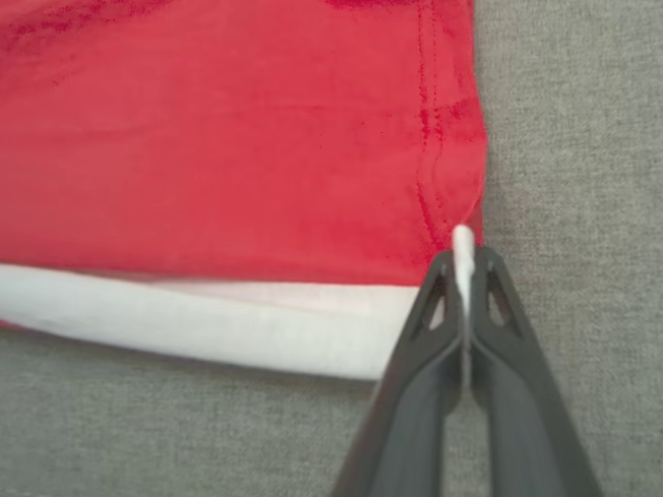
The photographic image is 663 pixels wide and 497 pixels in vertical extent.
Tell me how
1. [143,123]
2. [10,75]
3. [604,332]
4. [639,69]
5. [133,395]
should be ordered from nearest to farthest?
[604,332]
[639,69]
[133,395]
[143,123]
[10,75]

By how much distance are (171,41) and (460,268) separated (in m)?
0.161

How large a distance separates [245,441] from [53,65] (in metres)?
0.180

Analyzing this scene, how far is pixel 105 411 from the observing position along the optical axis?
156 millimetres

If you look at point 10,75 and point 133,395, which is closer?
point 133,395

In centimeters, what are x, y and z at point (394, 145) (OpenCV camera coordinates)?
(1.8, -3.0, 14.4)

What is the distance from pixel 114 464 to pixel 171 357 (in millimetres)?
30

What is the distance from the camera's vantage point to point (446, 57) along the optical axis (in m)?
0.146

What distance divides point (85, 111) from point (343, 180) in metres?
0.114

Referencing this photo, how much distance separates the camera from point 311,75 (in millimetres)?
166

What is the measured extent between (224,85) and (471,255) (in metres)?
0.120

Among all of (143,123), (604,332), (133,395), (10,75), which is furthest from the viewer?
(10,75)

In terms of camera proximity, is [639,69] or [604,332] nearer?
[604,332]

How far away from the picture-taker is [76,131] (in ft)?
0.662

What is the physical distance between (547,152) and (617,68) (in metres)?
0.034

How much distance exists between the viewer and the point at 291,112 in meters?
0.163

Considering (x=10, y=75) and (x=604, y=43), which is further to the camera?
(x=10, y=75)

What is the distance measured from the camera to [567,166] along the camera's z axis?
0.119 metres

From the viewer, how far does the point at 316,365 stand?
5.09 inches

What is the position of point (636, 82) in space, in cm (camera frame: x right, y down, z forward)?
(8.2, -4.5, 12.0)

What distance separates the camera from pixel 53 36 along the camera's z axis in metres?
0.234

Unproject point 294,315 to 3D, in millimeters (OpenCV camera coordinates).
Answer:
(-9, 17, 135)

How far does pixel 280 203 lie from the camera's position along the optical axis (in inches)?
6.02
